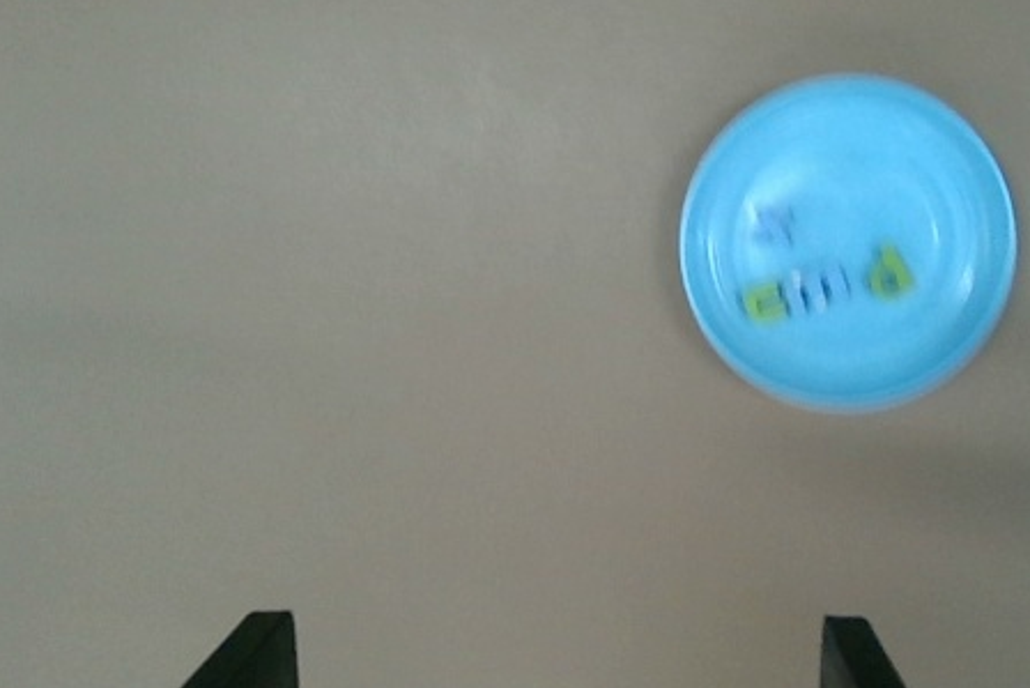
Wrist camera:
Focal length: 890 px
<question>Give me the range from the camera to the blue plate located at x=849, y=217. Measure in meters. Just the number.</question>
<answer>0.560</answer>
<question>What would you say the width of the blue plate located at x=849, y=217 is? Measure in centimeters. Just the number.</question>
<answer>19.9</answer>
